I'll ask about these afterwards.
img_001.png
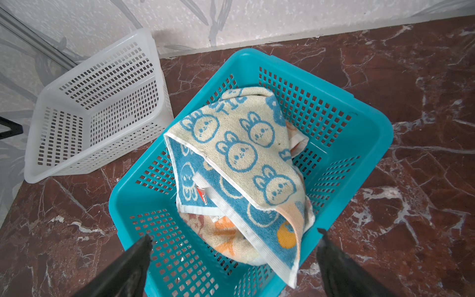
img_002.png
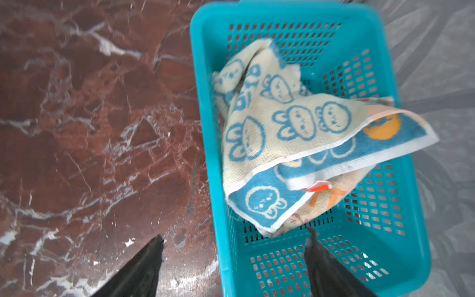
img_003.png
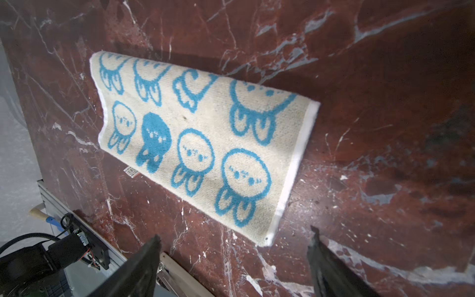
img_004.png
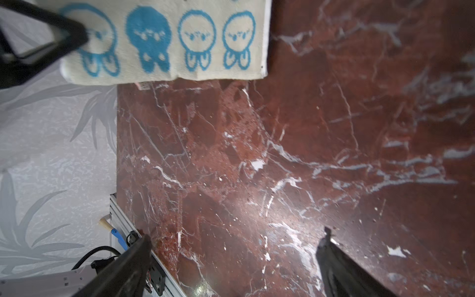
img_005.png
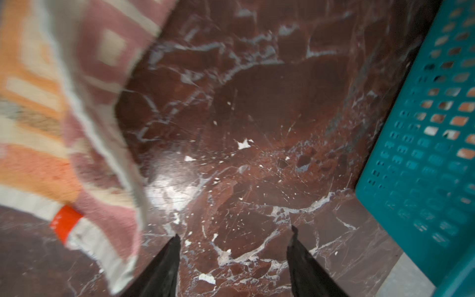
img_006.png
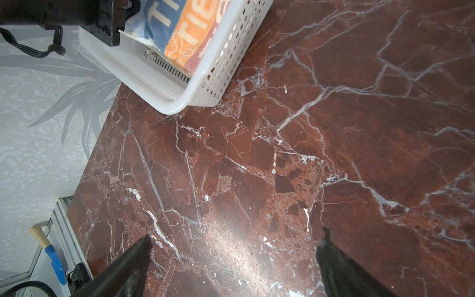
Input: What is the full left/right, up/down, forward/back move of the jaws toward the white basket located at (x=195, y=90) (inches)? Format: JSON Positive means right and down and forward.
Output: {"right_in": -1.5, "down_in": -2.3, "forward_in": 5.1}
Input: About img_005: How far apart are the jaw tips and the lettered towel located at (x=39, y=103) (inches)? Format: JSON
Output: {"estimate_in": 5.3}
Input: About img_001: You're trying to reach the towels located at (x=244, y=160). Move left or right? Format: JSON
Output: {"estimate": "right"}
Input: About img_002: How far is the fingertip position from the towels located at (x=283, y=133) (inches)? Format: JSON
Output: {"estimate_in": 5.9}
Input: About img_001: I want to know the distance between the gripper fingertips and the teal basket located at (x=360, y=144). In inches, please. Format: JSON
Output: {"estimate_in": 9.0}
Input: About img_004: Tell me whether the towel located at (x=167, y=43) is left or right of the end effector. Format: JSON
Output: {"estimate": "left"}
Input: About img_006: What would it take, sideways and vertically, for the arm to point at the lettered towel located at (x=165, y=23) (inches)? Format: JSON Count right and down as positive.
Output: {"right_in": -4.6, "down_in": -5.6}
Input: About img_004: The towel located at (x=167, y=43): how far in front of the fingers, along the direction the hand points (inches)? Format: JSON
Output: {"estimate_in": 7.2}
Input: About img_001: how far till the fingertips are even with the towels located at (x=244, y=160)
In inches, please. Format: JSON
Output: {"estimate_in": 6.3}
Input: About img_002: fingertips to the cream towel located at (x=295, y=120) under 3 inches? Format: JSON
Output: {"estimate": false}
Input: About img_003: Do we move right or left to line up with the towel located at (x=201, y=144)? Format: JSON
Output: {"estimate": "left"}
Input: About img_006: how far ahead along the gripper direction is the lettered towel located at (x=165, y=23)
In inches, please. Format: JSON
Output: {"estimate_in": 12.1}
